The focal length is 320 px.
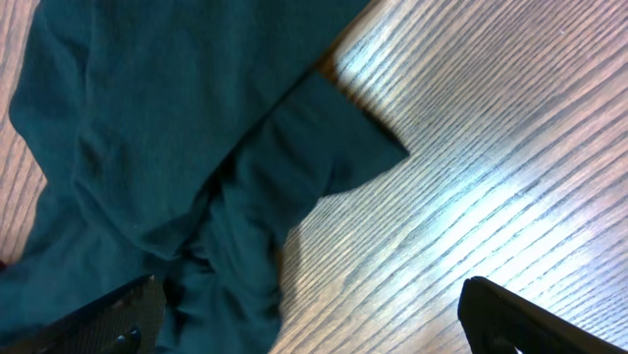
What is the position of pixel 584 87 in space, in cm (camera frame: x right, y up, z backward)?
(13.4, 4.4, -15.5)

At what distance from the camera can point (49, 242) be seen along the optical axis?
0.832 feet

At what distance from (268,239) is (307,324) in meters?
0.077

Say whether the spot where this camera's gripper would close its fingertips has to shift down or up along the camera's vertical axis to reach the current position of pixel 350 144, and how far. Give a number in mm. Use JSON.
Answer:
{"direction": "up", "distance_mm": 53}

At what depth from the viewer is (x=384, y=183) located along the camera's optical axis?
0.189 meters

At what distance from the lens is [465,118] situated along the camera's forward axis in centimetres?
16.9

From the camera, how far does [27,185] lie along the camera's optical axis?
0.239m

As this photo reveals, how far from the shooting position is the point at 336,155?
0.602 feet

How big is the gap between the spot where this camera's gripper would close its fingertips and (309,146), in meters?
0.104

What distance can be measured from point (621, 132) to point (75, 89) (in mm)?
314

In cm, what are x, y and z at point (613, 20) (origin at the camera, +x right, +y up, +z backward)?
(13.9, 7.1, -14.5)

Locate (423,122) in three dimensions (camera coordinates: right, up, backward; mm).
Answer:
(61, 29, -174)

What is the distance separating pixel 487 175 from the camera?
177 mm

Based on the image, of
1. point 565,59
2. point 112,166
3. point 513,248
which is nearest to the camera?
point 565,59

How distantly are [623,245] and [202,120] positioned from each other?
9.83 inches

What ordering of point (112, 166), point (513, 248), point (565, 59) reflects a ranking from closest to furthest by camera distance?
point (565, 59), point (513, 248), point (112, 166)

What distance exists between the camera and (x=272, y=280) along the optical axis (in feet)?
0.721

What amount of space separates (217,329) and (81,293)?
11.7 cm

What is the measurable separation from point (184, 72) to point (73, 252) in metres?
0.176

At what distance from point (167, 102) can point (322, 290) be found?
6.26 inches

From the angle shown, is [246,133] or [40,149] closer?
[246,133]

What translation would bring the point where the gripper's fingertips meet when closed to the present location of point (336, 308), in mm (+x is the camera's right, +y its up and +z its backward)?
(18, -58, -129)

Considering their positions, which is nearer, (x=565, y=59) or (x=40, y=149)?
(x=565, y=59)

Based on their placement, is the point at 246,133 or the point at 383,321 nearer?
the point at 246,133

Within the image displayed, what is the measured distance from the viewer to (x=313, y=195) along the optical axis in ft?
0.636

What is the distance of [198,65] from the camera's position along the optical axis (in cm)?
18.2

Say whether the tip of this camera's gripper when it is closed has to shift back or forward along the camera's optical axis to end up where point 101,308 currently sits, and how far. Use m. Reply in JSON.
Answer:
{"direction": "back", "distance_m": 0.025}
